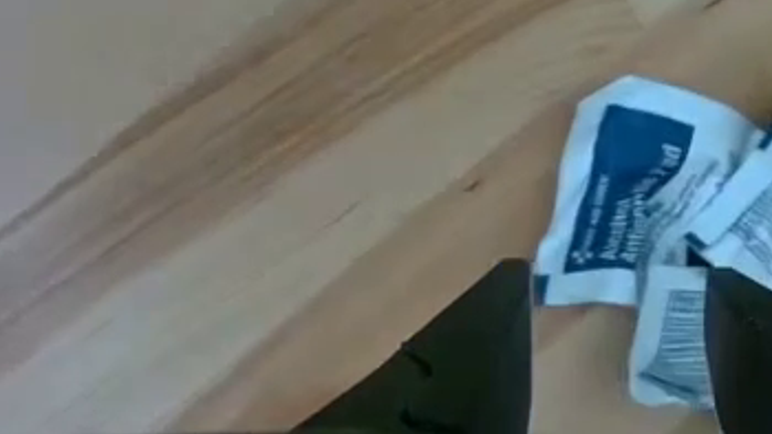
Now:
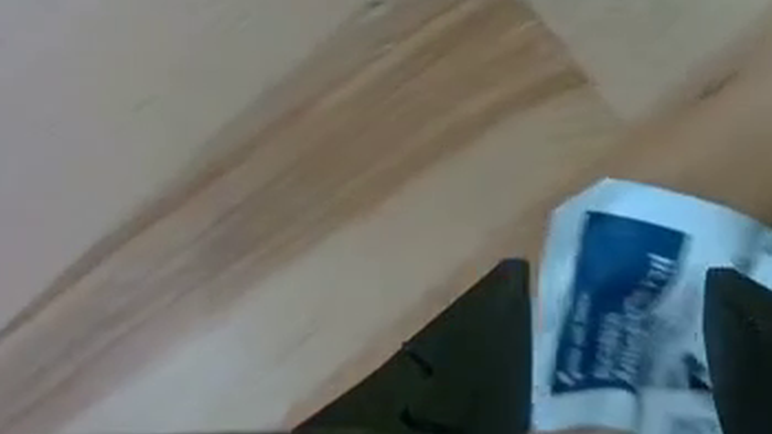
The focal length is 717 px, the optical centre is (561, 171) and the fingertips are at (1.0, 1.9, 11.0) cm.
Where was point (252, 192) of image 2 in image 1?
[305, 69]
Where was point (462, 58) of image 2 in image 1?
out of view
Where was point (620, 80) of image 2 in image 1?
out of view
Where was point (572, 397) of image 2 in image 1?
[582, 276]
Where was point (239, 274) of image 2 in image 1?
[286, 149]
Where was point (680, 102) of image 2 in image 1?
[692, 8]
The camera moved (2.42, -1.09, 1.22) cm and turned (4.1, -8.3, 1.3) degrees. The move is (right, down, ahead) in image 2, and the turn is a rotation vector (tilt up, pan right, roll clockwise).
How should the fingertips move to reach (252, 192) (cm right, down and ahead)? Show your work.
Same point in image 1: (305, 69)
Lens distortion: small
With the camera's turn undone = (305, 69) rotated by (-4.1, 8.3, -1.3) degrees = (417, 128)
Shift in x = 417 − 252 = 165 px
Pixels from centre = 417 − 561 = -144 px
Depth = (focal length × move right − pixels from centre × move ahead) ÷ shift = (717 × 2.42 − (-144) × 1.22) ÷ 165 = (1735.14 − (-175.68)) ÷ 165 = 1910.82 ÷ 165 = 11.6 cm
Right of the camera = (x − centre x) × depth ÷ focal length = (252 − 561) × 11.6 ÷ 717 = -5.0 cm
Down from the camera = (y − centre y) × depth ÷ focal length = (192 − 171) × 11.6 ÷ 717 = 0.3 cm
Offset = (right, down, depth) − fingertips = (-5.0, 0.3, 11.6) − (1.0, 1.9, 11.0) = (-6.0, -1.6, 0.6) cm
Between the fingers? no
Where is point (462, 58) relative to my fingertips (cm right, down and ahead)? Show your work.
Same point in image 1: out of view, so can't triangulate
Estimated depth ≈ 11.6 cm
Right of the camera = (x − centre x) × depth ÷ focal length = (462 − 561) × 11.6 ÷ 717 = -1.6 cm
Down from the camera = (y − centre y) × depth ÷ focal length = (58 − 171) × 11.6 ÷ 717 = -1.8 cm
Offset = (right, down, depth) − fingertips = (-1.6, -1.8, 11.6) − (1.0, 1.9, 11.0) = (-2.6, -3.7, 0.6) cm
Between the fingers? no
